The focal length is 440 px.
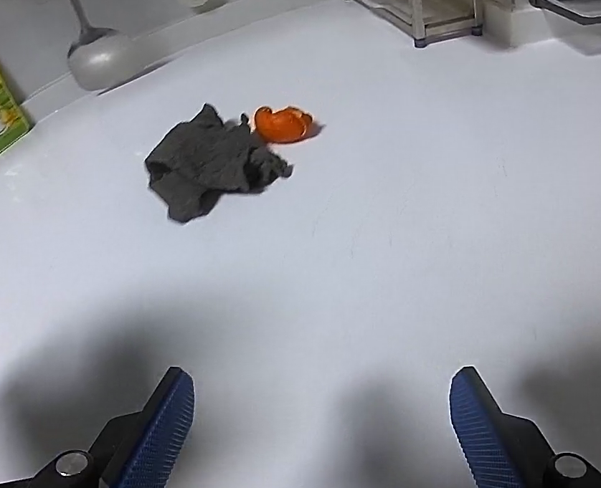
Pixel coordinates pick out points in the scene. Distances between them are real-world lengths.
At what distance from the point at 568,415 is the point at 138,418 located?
17.6 cm

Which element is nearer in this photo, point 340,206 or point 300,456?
point 300,456

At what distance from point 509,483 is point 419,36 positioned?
0.42 metres

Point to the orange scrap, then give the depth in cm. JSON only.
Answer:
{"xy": [285, 125], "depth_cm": 32.1}

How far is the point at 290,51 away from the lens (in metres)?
0.46

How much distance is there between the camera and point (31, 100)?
52.3 cm

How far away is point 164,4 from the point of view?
1.657ft

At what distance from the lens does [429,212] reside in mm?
257

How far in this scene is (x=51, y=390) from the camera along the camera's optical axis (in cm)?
23.6

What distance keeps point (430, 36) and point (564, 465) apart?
1.392 feet

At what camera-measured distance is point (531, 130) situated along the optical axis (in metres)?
0.29

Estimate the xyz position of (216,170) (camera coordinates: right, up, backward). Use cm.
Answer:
(-5.7, 5.0, -29.5)

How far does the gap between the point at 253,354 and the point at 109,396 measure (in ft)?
0.30

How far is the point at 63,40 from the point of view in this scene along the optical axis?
1.611ft

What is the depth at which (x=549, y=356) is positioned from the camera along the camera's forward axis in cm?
18.1

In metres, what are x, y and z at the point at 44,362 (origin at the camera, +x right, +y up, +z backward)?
(-0.173, -0.076, -0.253)

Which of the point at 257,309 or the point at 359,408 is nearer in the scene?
the point at 359,408
